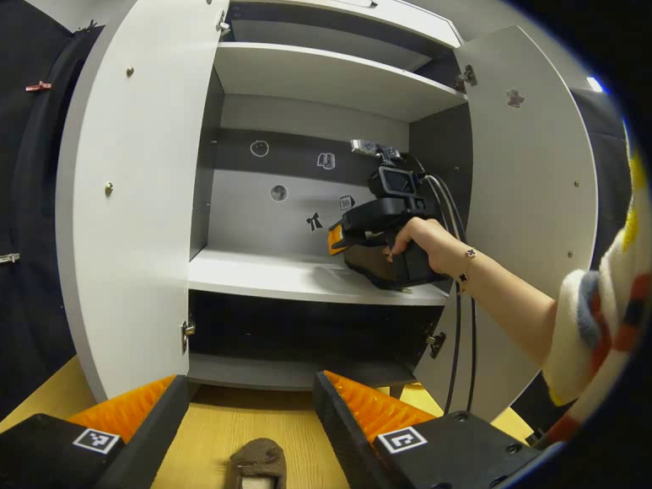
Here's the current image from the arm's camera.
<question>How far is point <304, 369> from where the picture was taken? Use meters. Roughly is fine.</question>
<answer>0.19 metres</answer>
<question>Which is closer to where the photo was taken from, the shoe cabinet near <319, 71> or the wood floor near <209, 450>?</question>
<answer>the wood floor</answer>
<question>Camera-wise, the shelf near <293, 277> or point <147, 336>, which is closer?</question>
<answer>point <147, 336></answer>
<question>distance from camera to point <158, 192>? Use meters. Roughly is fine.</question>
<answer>0.09 metres</answer>
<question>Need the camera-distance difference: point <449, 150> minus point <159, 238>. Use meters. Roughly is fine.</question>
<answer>0.12 metres</answer>
